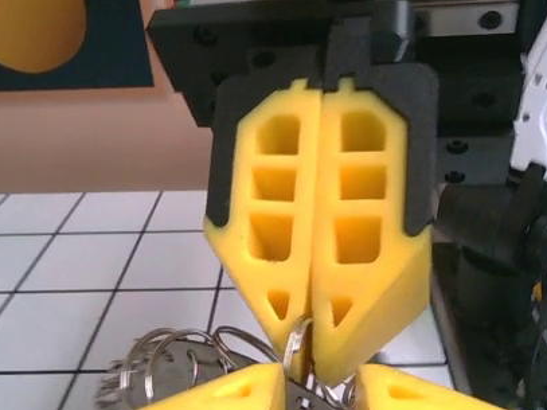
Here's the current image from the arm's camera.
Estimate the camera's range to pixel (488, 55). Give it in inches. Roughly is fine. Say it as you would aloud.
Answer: Six inches
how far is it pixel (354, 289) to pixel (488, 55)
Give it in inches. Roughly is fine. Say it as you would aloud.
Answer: Three inches
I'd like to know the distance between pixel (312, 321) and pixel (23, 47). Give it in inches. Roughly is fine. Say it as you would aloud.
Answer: Twenty-eight inches
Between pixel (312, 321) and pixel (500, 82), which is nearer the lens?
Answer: Pixel (312, 321)
